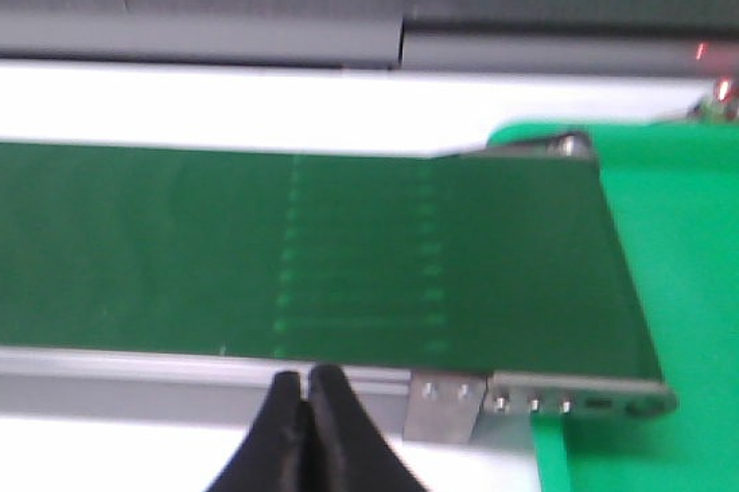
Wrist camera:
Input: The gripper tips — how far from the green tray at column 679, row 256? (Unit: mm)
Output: 389 millimeters
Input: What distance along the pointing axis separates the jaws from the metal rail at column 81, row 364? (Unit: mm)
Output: 174 millimeters
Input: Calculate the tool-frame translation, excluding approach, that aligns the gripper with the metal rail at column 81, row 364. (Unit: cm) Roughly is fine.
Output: 11 centimeters to the left and 9 centimeters down
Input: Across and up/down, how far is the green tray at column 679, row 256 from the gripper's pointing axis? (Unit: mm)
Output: 233 millimeters to the right and 89 millimeters down
